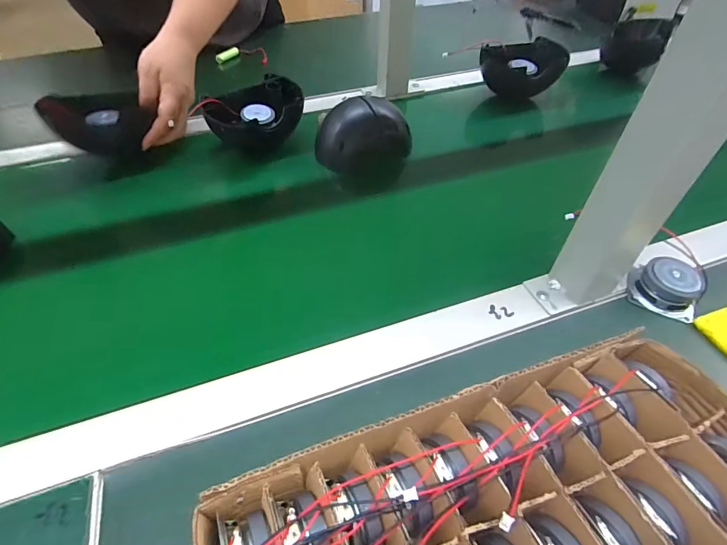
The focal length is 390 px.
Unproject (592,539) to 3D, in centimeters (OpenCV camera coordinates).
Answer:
(11.3, 13.1, 20.2)

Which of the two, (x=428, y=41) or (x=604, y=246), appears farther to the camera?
(x=428, y=41)

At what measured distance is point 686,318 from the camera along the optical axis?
342 mm

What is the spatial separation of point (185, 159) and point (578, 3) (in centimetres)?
98.7

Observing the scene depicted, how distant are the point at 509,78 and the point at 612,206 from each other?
405 mm

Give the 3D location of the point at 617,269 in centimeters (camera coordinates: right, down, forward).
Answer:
(21.5, -0.3, 34.0)

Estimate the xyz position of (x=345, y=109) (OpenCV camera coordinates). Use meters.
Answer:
(-0.024, -0.210, 0.498)

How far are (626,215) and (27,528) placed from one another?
44.3 cm

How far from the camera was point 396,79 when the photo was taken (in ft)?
2.02

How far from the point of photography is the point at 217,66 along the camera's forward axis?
708 mm

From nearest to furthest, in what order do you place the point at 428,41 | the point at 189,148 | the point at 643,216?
1. the point at 643,216
2. the point at 189,148
3. the point at 428,41

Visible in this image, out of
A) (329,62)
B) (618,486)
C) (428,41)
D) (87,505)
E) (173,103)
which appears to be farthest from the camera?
(428,41)

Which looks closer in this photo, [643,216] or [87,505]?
[87,505]

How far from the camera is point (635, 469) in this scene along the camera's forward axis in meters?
0.23

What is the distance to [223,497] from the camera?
210 millimetres

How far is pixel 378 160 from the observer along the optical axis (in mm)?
488

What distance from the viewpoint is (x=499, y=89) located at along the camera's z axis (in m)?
0.63

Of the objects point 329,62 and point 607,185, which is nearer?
point 607,185

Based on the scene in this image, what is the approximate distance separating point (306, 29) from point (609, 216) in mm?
816

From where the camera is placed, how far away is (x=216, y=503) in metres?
0.21

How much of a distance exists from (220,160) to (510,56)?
46.7cm

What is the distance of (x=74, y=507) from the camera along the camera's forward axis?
0.25 meters

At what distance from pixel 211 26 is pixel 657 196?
1.873 feet
